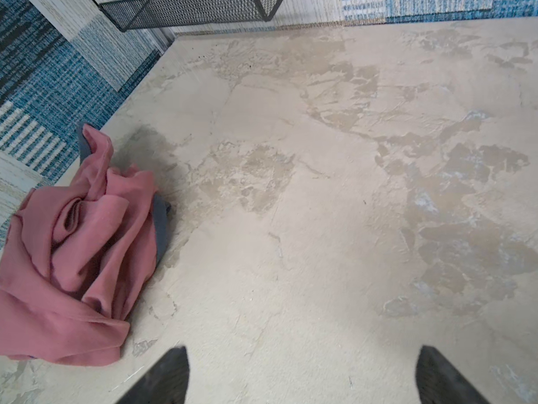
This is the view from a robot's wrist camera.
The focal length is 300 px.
Query: Width of the cloth at column 79, row 253 please. Measure in m.
Result: 0.150 meters.
Query: What's the real length of the cloth at column 79, row 253, longest dimension? Measure in m.
Result: 0.222 meters.
